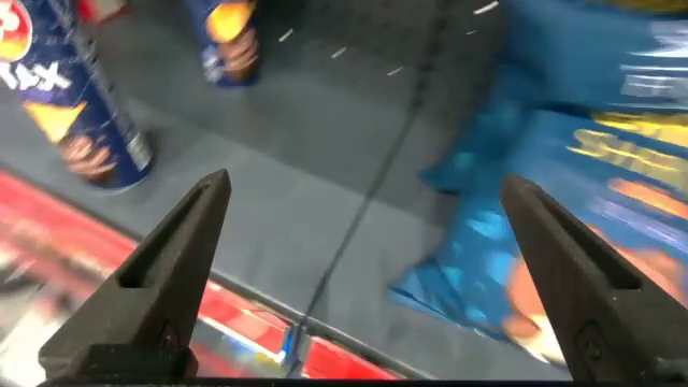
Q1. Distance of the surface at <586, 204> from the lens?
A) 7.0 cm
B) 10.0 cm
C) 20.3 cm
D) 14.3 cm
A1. C

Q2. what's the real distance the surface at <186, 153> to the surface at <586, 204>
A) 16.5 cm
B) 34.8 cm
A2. B

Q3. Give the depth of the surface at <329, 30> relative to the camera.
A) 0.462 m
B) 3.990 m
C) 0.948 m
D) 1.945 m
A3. A

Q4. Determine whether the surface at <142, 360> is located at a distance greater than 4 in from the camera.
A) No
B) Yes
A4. A

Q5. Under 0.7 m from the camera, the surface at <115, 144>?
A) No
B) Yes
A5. B

